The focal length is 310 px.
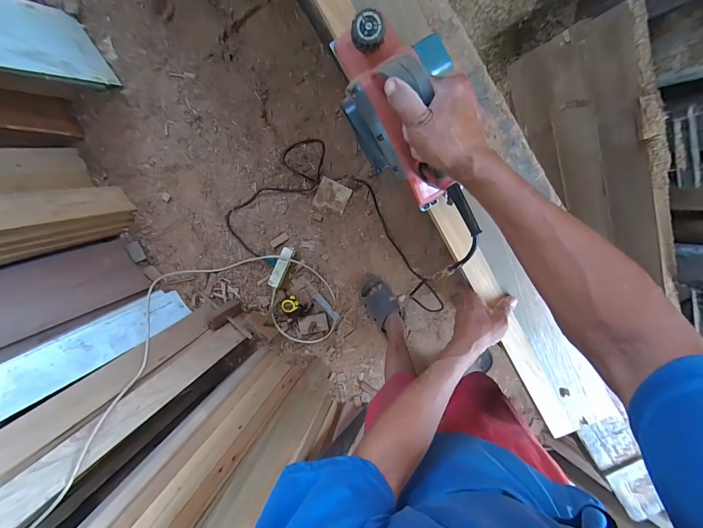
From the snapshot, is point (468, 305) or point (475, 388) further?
point (475, 388)

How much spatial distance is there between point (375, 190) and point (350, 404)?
2.859 feet

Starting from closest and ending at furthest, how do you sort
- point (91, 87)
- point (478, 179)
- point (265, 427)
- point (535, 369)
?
point (478, 179), point (535, 369), point (265, 427), point (91, 87)

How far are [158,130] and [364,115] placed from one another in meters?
1.096

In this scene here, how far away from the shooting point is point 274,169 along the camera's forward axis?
114.8cm

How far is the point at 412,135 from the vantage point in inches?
12.75

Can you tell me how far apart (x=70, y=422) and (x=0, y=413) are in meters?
0.165

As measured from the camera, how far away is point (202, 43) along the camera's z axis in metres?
1.111

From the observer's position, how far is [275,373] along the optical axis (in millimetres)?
1210

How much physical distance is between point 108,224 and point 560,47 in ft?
5.184

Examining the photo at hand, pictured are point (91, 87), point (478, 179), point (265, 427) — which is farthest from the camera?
point (91, 87)

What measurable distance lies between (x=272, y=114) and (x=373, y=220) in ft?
1.771

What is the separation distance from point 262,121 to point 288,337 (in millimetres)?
834

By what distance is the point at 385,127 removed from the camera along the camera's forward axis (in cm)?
40.2

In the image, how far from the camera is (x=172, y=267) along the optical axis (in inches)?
49.51

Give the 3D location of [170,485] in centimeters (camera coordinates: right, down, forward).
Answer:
(-47.2, 57.8, 79.8)

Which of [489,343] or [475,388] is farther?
[475,388]

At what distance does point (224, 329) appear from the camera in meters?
1.166

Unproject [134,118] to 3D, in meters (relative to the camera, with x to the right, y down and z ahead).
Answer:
(-0.818, -0.549, 1.154)

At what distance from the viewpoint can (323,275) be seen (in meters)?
1.199

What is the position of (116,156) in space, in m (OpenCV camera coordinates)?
(-0.914, -0.417, 1.187)

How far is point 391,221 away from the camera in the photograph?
114.1 centimetres

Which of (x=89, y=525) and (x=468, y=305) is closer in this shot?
(x=468, y=305)
